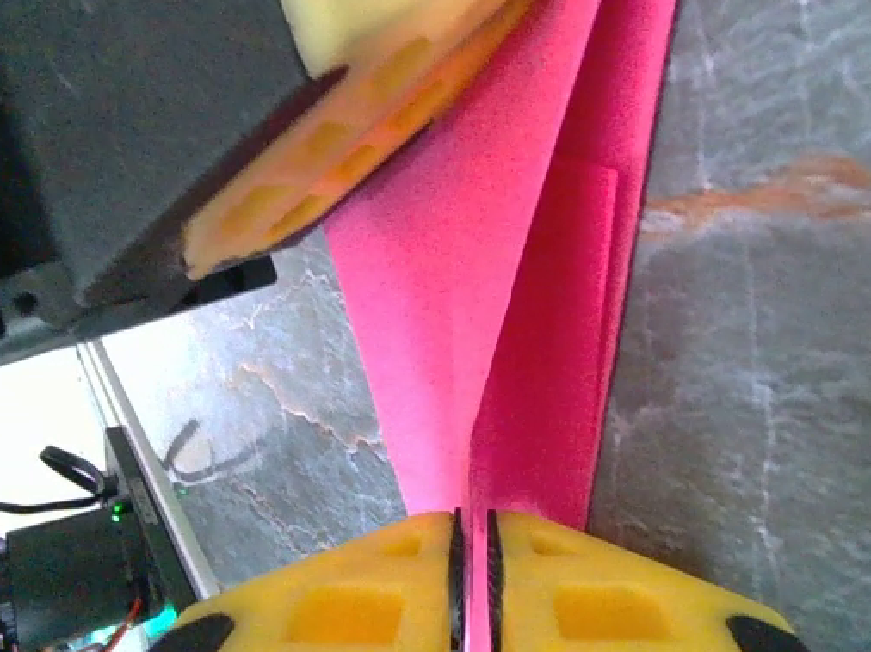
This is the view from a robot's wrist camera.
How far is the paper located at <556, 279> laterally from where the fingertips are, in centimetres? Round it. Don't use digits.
one centimetre right

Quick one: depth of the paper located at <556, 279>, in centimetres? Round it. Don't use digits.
nine centimetres

